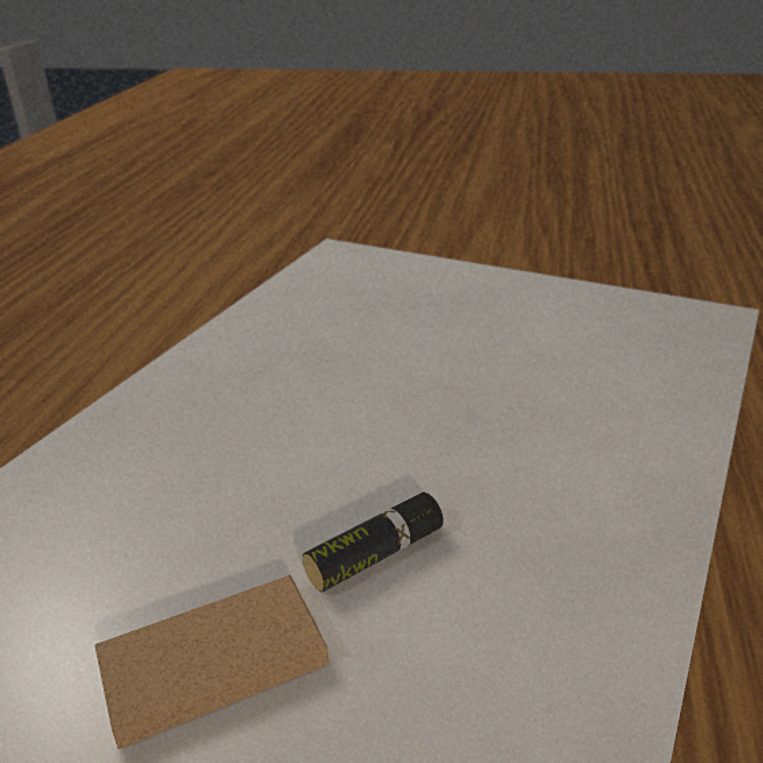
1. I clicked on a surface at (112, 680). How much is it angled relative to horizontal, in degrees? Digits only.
1
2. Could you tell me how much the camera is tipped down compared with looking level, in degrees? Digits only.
32
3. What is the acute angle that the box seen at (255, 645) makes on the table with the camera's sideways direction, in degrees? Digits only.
25
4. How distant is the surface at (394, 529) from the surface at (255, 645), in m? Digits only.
0.061
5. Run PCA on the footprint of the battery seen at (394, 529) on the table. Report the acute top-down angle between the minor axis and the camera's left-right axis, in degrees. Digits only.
55
